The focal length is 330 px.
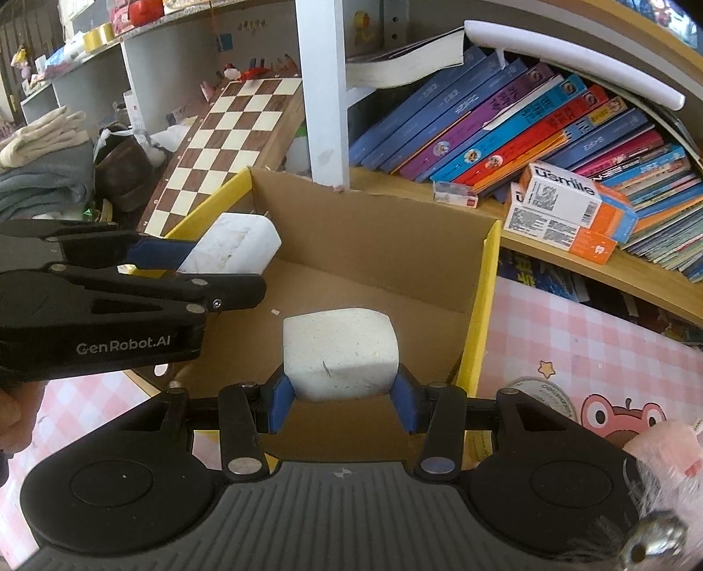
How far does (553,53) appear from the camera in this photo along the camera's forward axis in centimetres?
16.1

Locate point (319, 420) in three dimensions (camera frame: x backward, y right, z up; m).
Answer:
(-0.256, -0.018, -0.105)

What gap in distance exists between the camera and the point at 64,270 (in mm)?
94

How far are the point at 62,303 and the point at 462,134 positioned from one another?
39.4 centimetres

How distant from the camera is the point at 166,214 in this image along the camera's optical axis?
34.7cm

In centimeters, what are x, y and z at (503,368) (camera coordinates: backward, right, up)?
(-27.4, 15.2, -7.1)

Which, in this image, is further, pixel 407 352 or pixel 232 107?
pixel 232 107

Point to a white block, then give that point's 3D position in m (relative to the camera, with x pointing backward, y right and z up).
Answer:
(341, 354), at (-0.123, 0.000, -0.023)

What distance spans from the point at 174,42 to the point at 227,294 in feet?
2.09

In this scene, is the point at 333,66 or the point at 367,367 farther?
the point at 333,66

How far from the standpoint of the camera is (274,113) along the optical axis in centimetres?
34.4

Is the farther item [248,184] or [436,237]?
[248,184]

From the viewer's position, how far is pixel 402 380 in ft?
0.38

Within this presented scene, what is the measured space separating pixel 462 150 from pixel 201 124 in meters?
0.34

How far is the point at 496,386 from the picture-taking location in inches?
10.31

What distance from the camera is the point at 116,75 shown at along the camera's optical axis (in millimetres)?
608

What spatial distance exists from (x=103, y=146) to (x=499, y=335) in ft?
1.83

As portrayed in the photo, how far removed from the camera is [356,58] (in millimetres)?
284

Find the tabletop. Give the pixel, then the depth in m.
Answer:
(585, 352), 0.275 m
